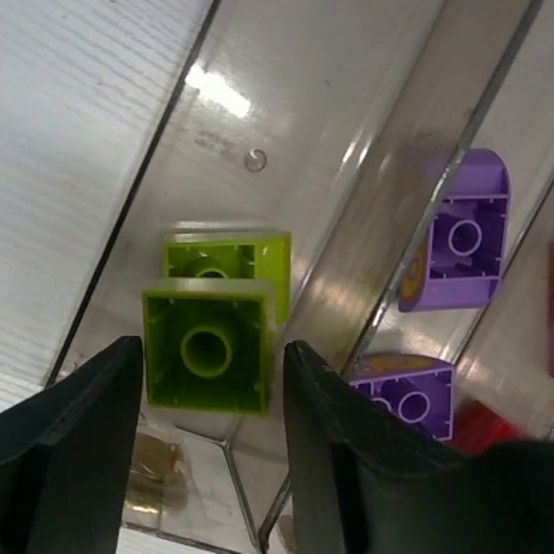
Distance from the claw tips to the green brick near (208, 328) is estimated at 0.006m.
